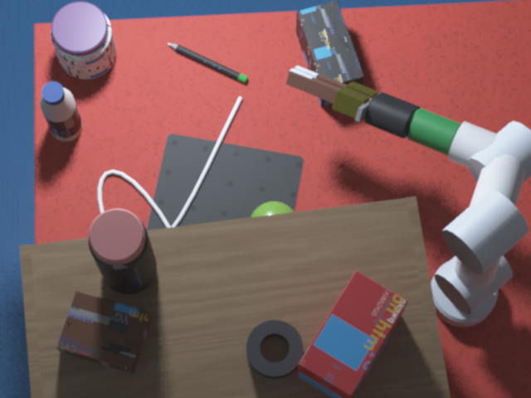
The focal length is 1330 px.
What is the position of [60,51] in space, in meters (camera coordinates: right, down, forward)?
(-0.291, -0.209, 1.884)

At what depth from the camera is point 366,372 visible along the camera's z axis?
4.660 ft

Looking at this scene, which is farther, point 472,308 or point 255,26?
point 255,26

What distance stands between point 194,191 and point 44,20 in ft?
3.902

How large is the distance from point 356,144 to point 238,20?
0.859 feet

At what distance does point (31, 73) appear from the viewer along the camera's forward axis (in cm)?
291.3

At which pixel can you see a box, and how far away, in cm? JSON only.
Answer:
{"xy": [351, 337], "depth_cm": 139.4}

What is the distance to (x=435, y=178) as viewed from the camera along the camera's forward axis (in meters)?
1.909

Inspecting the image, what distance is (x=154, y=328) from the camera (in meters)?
1.469

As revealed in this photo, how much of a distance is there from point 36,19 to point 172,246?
5.171 feet

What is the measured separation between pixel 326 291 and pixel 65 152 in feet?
1.941

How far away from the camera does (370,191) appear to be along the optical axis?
190.3cm

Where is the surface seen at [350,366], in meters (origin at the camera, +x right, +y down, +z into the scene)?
(0.089, 0.174, 1.385)

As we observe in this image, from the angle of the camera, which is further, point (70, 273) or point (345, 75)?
point (345, 75)

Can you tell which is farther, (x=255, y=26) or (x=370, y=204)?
(x=255, y=26)

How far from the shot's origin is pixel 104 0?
9.729 feet

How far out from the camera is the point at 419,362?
4.782 ft

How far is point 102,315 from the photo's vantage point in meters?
1.446
